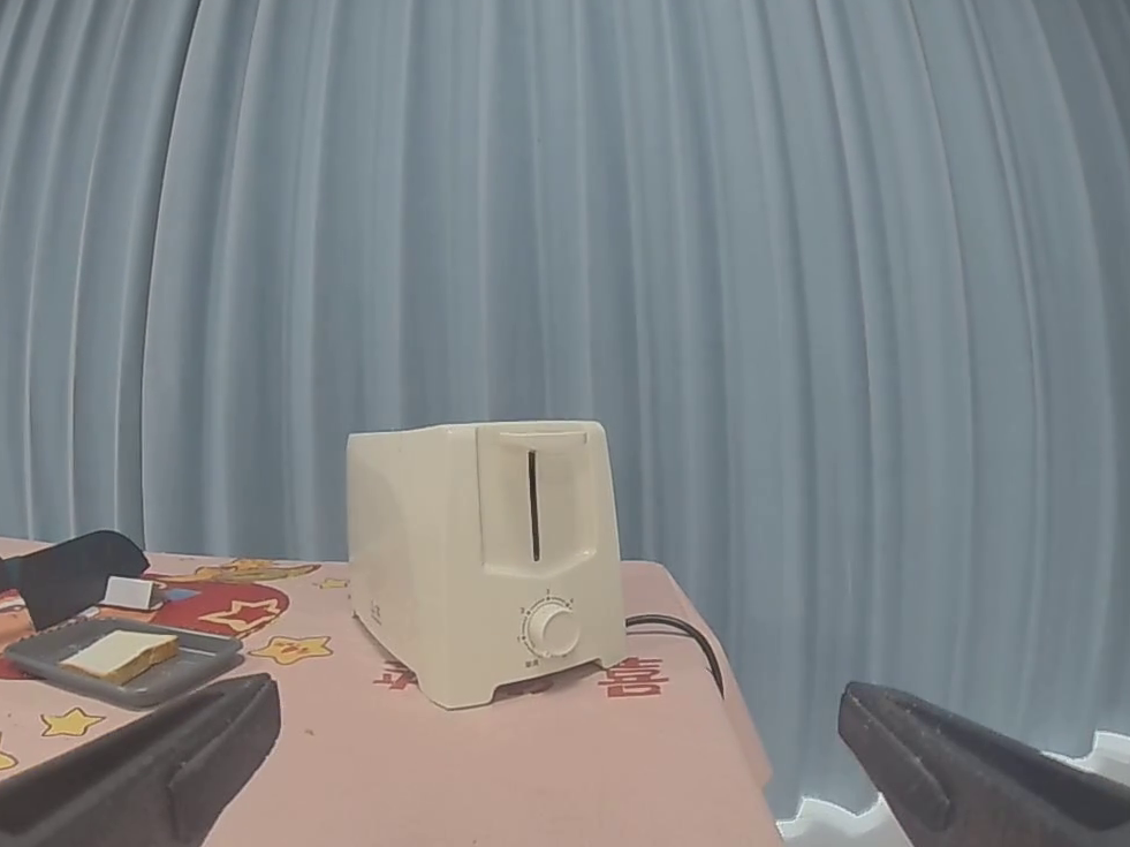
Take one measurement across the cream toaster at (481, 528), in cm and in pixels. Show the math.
Physical size ≈ 15.4 cm
Endpoints: (473, 424), (494, 694)
Size in the image = √((494 − 473)² + (694 − 424)²) = 271 px
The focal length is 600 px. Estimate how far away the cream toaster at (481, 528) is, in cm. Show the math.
Distance = focal length × physical size / size in the image = 600 × 15.4 / 271 = 34.1 cm
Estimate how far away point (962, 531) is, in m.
1.119
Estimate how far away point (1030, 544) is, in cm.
110.0
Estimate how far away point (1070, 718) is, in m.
1.058
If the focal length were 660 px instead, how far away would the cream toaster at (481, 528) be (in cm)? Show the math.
Distance = focal length × physical size / size in the image = 660 × 15.4 / 271 = 37.5 cm
